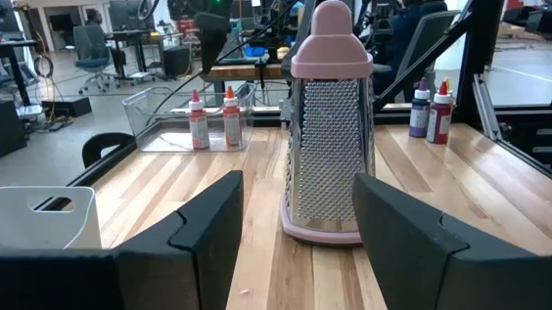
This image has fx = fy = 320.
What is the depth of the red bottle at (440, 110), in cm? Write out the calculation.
Real size ≈ 12.1 cm
Edges: (436, 143), (445, 81)
Size in pixels = √((445 - 436)² + (143 - 81)²) = 63 px
Depth = focal length × real size / size in pixels = 320 × 12.1 / 63 = 61.5 cm
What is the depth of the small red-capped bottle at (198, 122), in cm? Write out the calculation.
Real size ≈ 12.1 cm
Edges: (195, 90), (201, 149)
Size in pixels = √((201 - 195)² + (149 - 90)²) = 59 px
Depth = focal length × real size / size in pixels = 320 × 12.1 / 59 = 65.6 cm
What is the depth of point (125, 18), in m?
4.182
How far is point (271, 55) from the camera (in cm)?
202.2
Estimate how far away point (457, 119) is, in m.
0.754
